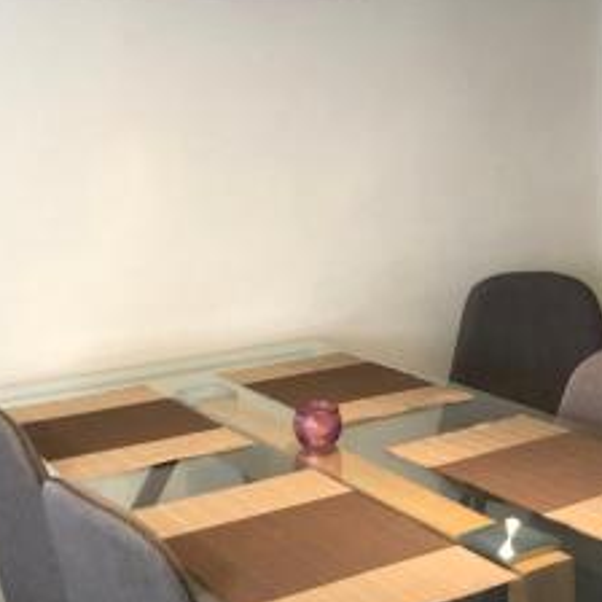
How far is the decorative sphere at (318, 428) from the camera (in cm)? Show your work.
Opposite edges: (320, 400), (320, 457)
Real span ~ 9.4 cm
Span in pixels = 457 - 400 = 57 px
Focal length ~ 1140 px
Depth = focal length * real span / span in pixels = 1140 * 9.4 / 57 = 188.0 cm
